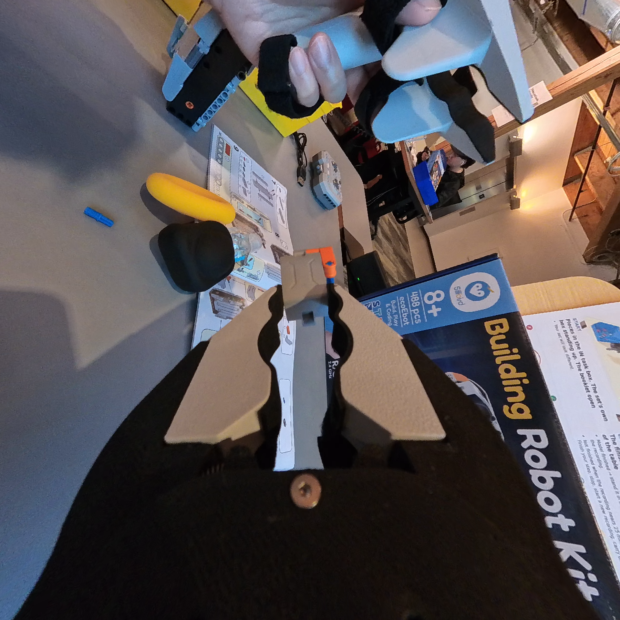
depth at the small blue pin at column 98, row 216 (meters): 0.17
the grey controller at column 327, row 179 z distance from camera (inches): 18
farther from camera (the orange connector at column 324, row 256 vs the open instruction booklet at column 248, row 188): open instruction booklet
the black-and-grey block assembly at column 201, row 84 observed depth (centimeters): 23
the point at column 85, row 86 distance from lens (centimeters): 19
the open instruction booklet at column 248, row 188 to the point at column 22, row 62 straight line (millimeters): 187
